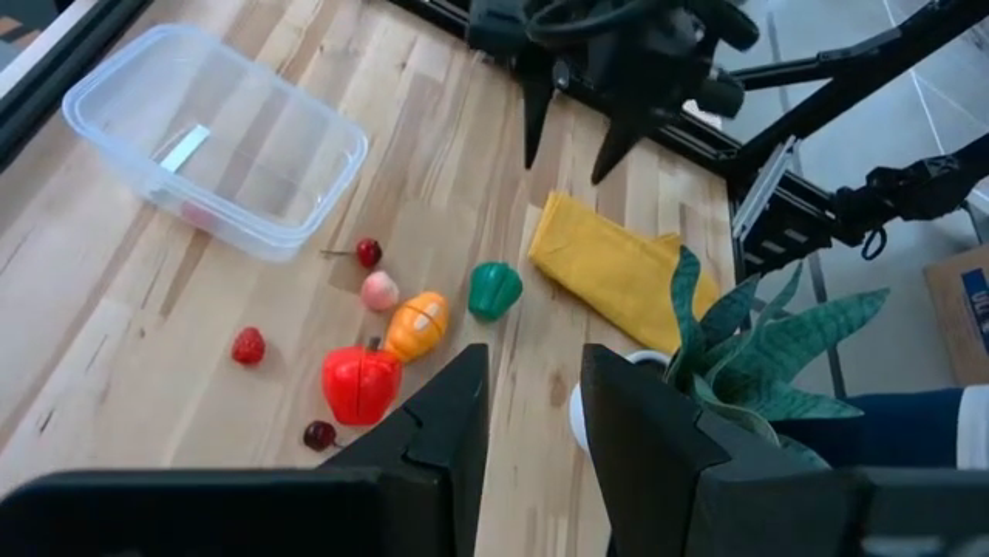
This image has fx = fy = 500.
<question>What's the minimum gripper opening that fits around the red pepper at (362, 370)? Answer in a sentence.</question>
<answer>To grasp the red pepper at (362, 370), the gripper must open about 5.5 cm.</answer>
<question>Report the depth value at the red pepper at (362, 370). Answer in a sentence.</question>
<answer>Along the camera's viewing axis, the red pepper at (362, 370) is 36.2 cm out.</answer>
